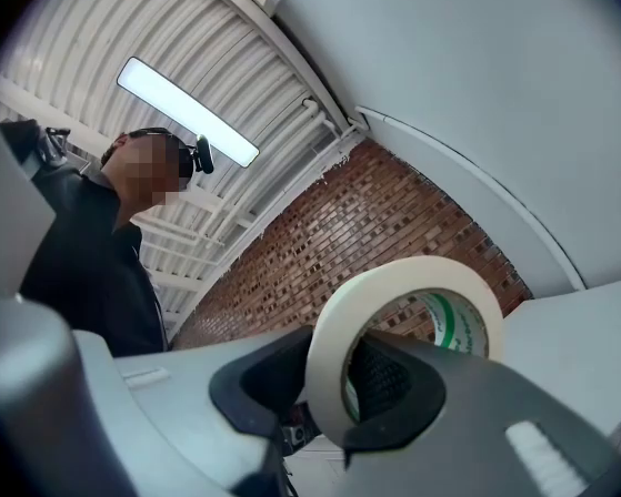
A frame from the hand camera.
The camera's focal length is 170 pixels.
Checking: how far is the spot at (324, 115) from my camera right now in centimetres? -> The distance from the camera to the spot at (324, 115) is 126 centimeters.
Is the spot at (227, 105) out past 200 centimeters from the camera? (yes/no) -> no
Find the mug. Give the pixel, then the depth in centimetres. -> No mug in view, so I can't say.
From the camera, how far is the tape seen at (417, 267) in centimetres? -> The tape seen at (417, 267) has a depth from the camera of 8 centimeters.
